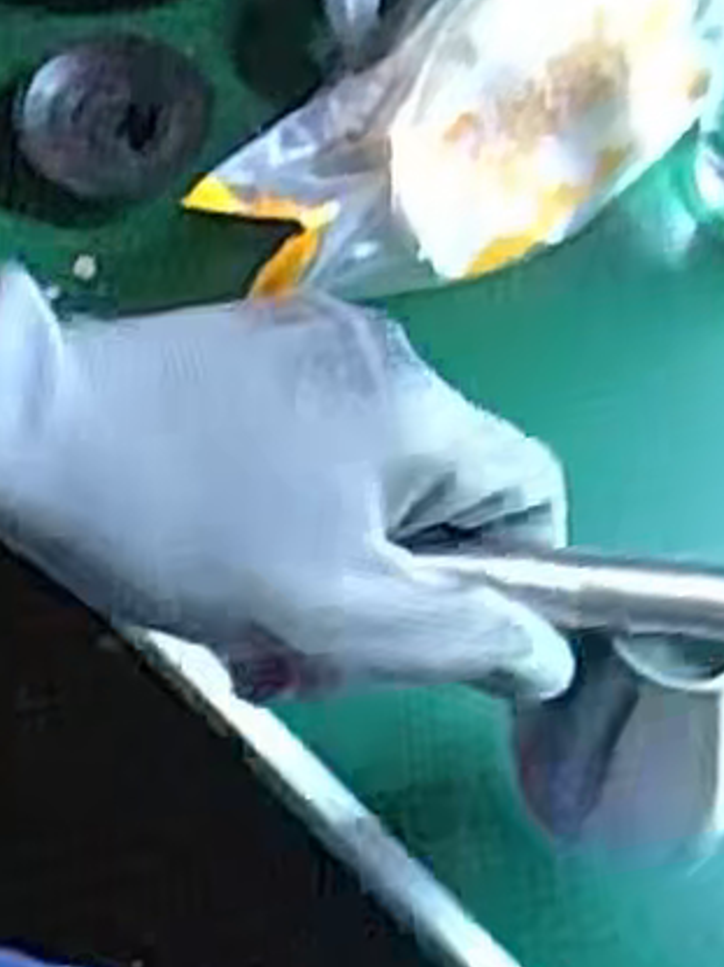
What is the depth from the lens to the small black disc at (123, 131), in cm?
58.4
